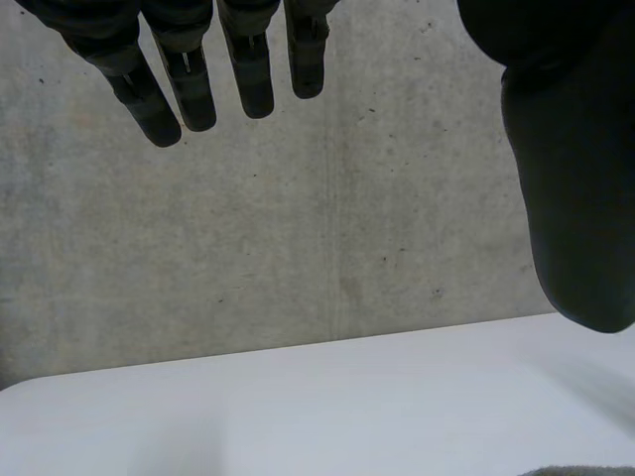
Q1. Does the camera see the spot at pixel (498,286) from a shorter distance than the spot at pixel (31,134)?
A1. No.

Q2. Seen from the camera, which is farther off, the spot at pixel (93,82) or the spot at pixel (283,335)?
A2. The spot at pixel (283,335).

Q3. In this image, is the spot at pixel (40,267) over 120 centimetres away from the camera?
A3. No.

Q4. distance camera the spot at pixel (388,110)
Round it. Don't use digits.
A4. Seventy centimetres.

